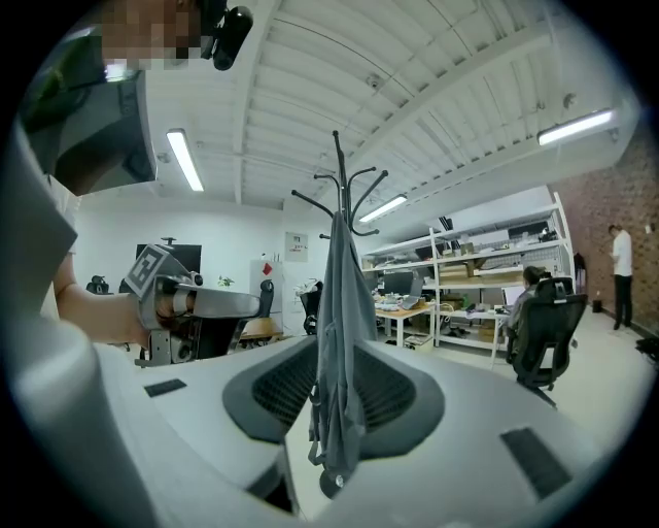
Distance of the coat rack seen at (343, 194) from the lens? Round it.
0.6m.
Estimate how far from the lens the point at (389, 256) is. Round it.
4.0m.
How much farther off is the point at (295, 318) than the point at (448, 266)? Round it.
0.8m.
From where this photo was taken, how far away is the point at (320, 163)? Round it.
2.1m.
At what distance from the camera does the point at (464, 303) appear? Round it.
2.0m.
